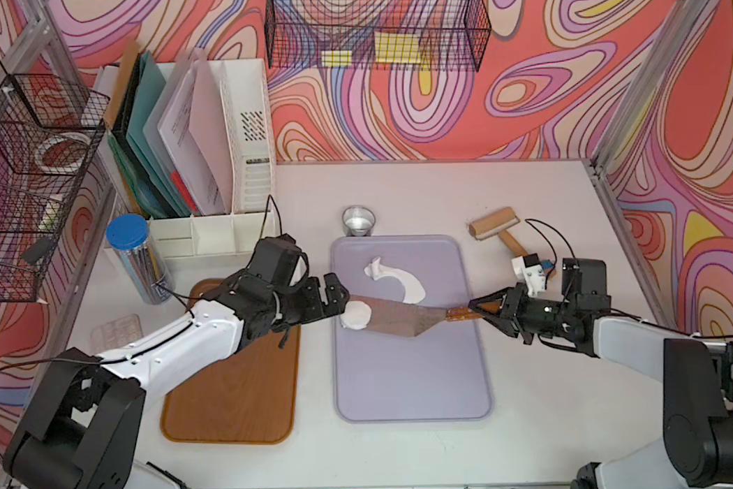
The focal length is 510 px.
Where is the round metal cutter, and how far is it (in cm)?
(357, 219), 111.4 cm
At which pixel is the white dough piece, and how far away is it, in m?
(413, 293), 1.000 m
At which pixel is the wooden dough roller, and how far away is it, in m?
(495, 224), 1.097 m
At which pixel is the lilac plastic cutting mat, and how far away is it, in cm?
(434, 375), 89.4 cm
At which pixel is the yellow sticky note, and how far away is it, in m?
(389, 47), 0.917 m
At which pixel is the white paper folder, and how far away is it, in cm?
(193, 130), 85.9 cm
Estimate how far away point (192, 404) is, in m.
0.870
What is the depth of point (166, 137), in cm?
88.5
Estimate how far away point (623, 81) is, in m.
1.091
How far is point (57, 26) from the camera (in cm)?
98.3
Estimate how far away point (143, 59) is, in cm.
98.6
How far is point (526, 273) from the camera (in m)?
0.867
